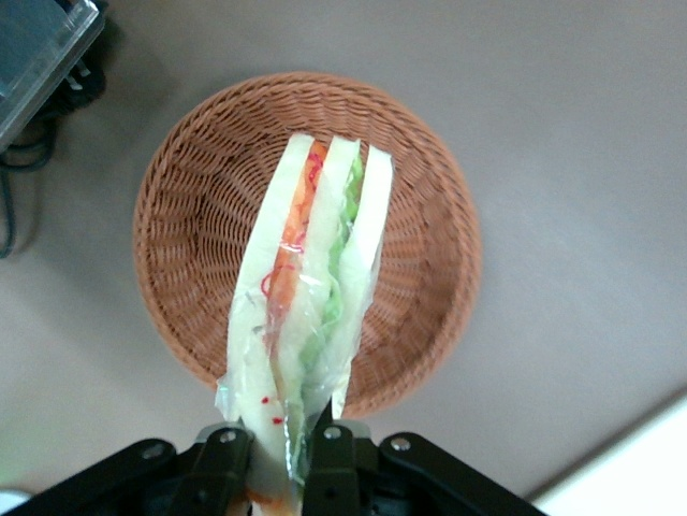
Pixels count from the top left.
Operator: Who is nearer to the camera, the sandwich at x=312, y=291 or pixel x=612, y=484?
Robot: The sandwich at x=312, y=291.
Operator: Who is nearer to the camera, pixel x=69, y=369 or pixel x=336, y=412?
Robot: Pixel x=336, y=412.
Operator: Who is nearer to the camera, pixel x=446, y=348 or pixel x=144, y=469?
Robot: Pixel x=144, y=469.
